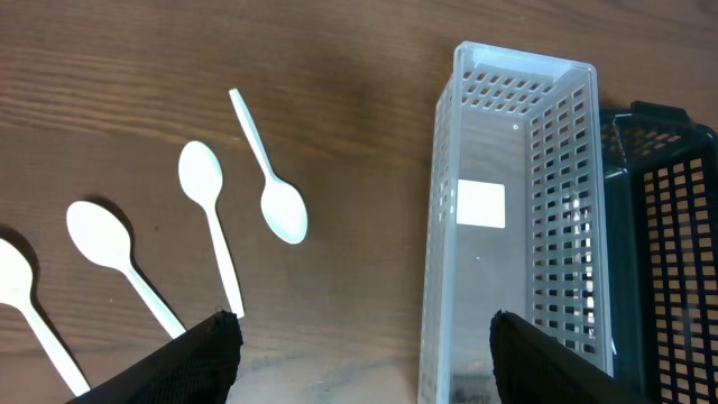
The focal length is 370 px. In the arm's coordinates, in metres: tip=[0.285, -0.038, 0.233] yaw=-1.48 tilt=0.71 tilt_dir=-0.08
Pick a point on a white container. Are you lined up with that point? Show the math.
White container: pixel (517, 262)
Going straight down, the gripper lands at: (319, 303)
Error right in the image ≈ 0.195 m
Error up in the image ≈ 0.042 m
Image right, in the arm's axes = (cos(yaw), sin(yaw)) = (cos(-1.48), sin(-1.48)) = (0.091, -0.996)
Image up, in the arm's axes = (-sin(yaw), cos(yaw)) = (0.996, 0.091)
Move = error right × image right + error up × image up = 0.195 × (0.091, -0.996) + 0.042 × (0.996, 0.091) = (0.060, -0.190) m
Goal = tip + move = (0.285, -0.038) + (0.060, -0.190) = (0.345, -0.228) m
Length of the move = √(0.060² + (-0.190)²) = 0.199 m
Lined up (within 0.02 m)? 0.199 ≥ 0.02, so no
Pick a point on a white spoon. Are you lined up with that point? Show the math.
White spoon: pixel (16, 271)
Going straight down, the gripper lands at: (319, 303)
Error right in the image ≈ -0.248 m
Error up in the image ≈ 0.023 m
Image right, in the arm's axes = (cos(yaw), sin(yaw)) = (cos(-1.48), sin(-1.48)) = (0.091, -0.996)
Image up, in the arm's axes = (-sin(yaw), cos(yaw)) = (0.996, 0.091)
Move = error right × image right + error up × image up = -0.248 × (0.091, -0.996) + 0.023 × (0.996, 0.091) = (0.000, 0.249) m
Goal = tip + move = (0.285, -0.038) + (0.000, 0.249) = (0.285, 0.211) m
Length of the move = √(0.000² + 0.249²) = 0.249 m
Lined up (within 0.02 m)? 0.249 ≥ 0.02, so no
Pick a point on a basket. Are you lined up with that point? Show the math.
Basket: pixel (659, 147)
Going straight down, the gripper lands at: (319, 303)
Error right in the image ≈ 0.316 m
Error up in the image ≈ 0.149 m
Image right, in the arm's axes = (cos(yaw), sin(yaw)) = (cos(-1.48), sin(-1.48)) = (0.091, -0.996)
Image up, in the arm's axes = (-sin(yaw), cos(yaw)) = (0.996, 0.091)
Move = error right × image right + error up × image up = 0.316 × (0.091, -0.996) + 0.149 × (0.996, 0.091) = (0.177, -0.301) m
Goal = tip + move = (0.285, -0.038) + (0.177, -0.301) = (0.462, -0.339) m
Length of the move = √(0.177² + (-0.301)²) = 0.349 m
Lined up (within 0.02 m)? 0.349 ≥ 0.02, so no
